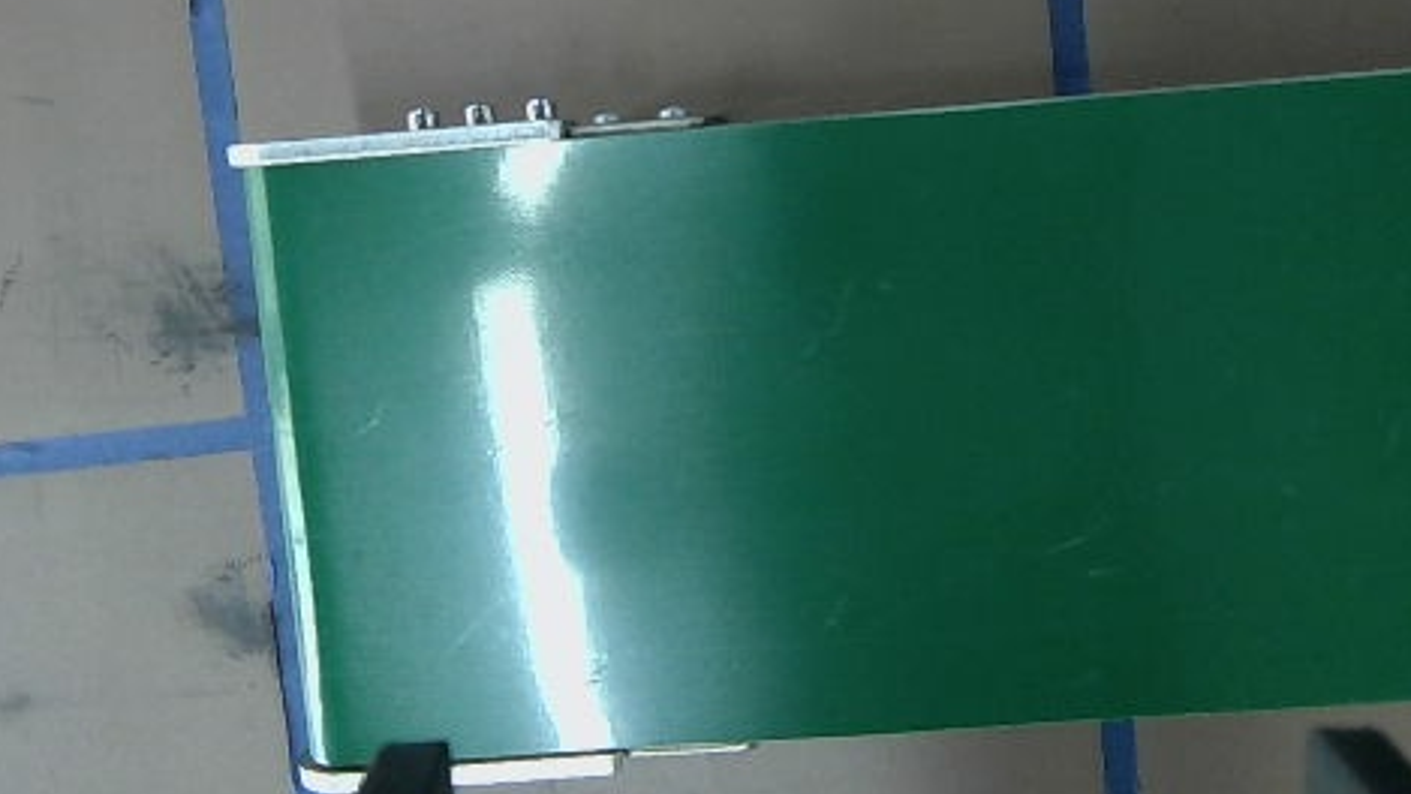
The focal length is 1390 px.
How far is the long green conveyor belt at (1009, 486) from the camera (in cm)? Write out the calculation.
True size: about 14.7 cm
Opposite edges: (981, 111), (1027, 719)
Size in the image = sqrt((1027 - 981)^2 + (719 - 111)^2) = 610 px
Distance = focal length * true size / size in the image = 1390 * 14.7 / 610 = 33.5 cm
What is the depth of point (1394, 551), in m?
0.33
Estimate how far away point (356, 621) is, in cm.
33.9
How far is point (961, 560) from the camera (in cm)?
33.5
